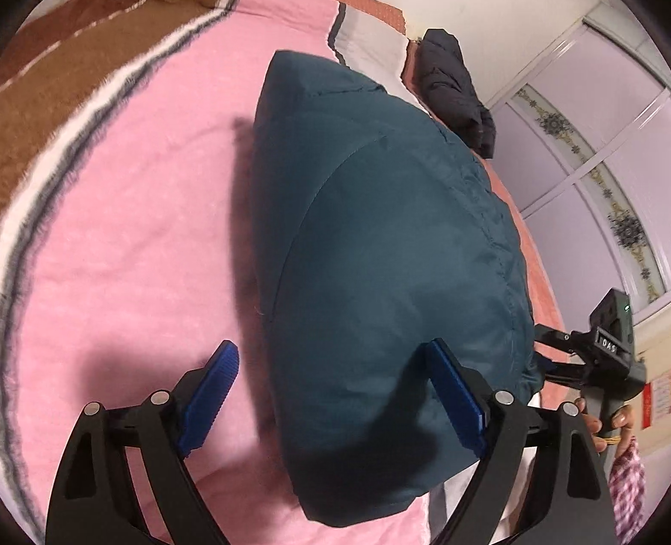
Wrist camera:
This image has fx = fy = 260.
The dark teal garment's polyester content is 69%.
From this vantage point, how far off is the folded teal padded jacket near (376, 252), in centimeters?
about 11.1 centimetres
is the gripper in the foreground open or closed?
Open
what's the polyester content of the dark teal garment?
69%
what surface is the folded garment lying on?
A pink, brown and white striped blanket
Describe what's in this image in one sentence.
A dark teal padded garment lies folded on a striped blanket in front of an open gripper, with a dark bundle behind it and a second gripper held by a person at the right.
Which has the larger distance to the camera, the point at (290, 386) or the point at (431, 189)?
the point at (431, 189)
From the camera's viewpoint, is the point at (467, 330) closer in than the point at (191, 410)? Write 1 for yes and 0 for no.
0
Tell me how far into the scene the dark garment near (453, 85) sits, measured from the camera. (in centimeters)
about 68.7 centimetres
